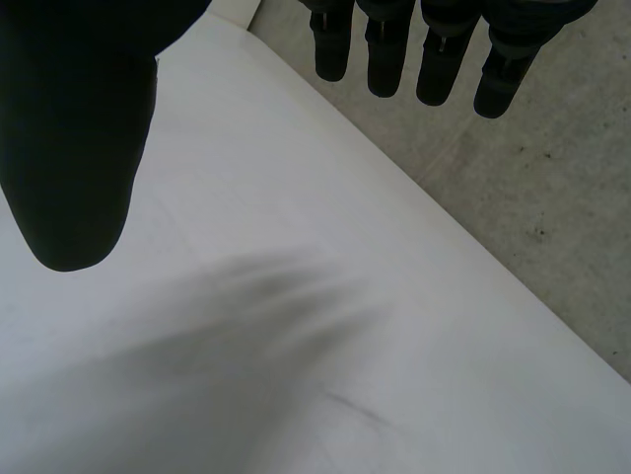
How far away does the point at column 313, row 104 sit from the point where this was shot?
711 millimetres
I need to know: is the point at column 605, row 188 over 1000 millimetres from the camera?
no
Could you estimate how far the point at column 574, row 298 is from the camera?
581 millimetres
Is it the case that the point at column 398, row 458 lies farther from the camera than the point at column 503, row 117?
no
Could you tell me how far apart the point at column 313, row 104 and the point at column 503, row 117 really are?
323 millimetres
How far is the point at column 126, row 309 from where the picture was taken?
184 millimetres
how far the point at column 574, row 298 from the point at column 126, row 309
629 millimetres
